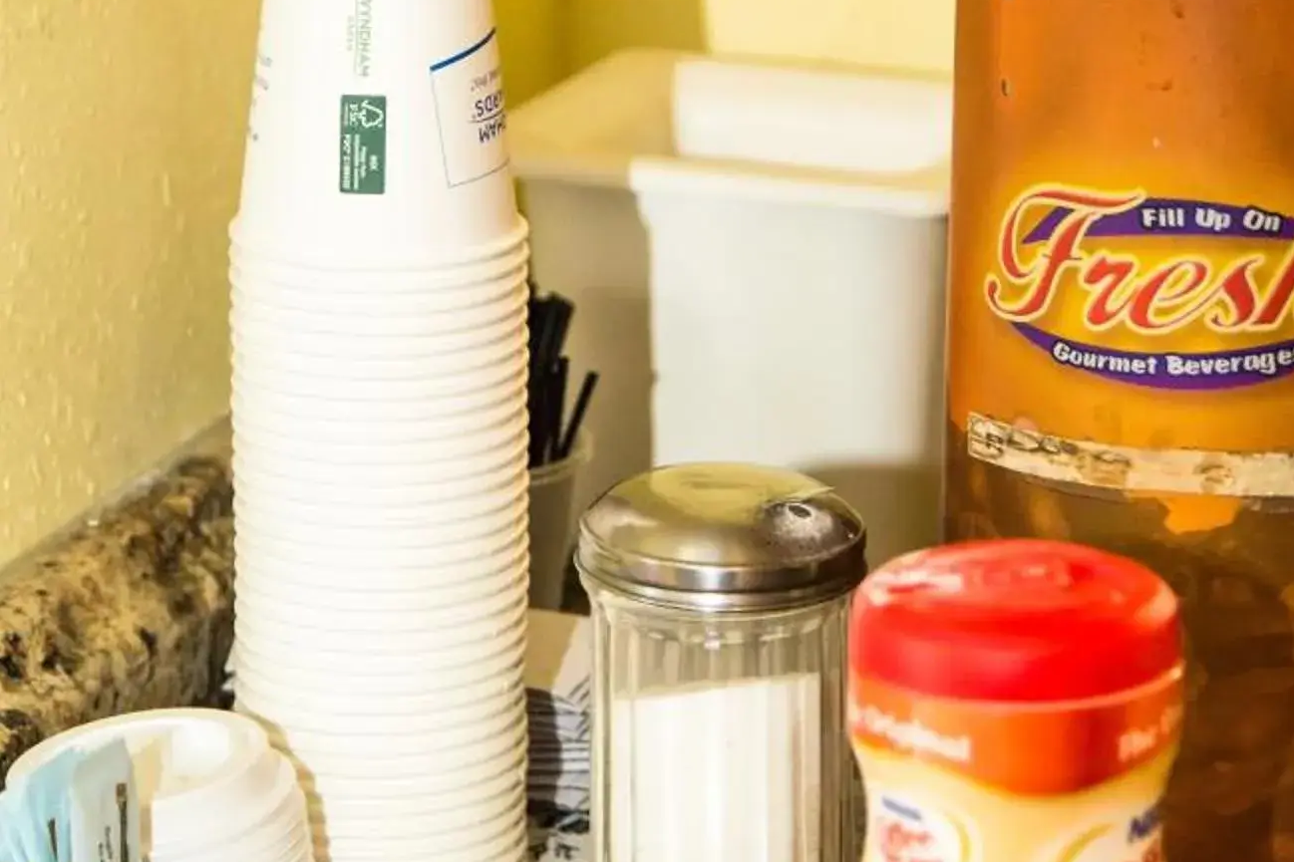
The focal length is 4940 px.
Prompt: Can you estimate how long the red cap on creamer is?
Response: roughly 0.071 m

